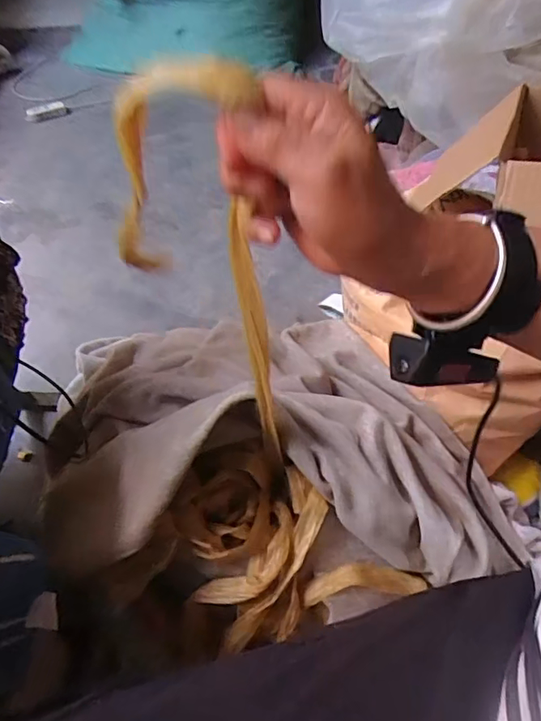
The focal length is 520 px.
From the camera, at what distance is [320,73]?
6.176 ft

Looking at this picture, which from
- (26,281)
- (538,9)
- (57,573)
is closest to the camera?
(57,573)

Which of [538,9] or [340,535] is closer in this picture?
[340,535]

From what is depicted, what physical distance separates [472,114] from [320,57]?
105.8cm

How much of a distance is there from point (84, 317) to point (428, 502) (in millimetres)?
824

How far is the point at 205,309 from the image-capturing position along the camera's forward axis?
1.082 m

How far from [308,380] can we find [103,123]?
1415mm

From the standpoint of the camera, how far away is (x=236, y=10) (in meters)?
1.694

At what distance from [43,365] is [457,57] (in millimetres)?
956

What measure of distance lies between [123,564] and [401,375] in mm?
358

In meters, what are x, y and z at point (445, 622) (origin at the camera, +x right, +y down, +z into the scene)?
(0.106, 0.159, 0.312)

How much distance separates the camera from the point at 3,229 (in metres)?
1.205

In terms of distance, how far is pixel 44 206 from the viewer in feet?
4.446

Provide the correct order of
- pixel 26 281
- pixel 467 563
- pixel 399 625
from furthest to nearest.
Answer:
pixel 26 281
pixel 467 563
pixel 399 625

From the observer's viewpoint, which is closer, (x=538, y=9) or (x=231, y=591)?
(x=231, y=591)

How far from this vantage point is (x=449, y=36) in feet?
3.042

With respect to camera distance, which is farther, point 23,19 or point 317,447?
point 23,19

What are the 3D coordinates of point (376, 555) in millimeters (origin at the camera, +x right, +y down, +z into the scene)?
(115, 213, 563)

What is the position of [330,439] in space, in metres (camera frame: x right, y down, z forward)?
(0.063, 0.083, 0.541)

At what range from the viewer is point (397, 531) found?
1.811 ft

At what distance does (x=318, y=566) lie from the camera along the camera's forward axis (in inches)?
22.17

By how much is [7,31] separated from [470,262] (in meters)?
2.464

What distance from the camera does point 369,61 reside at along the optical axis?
1.021 metres
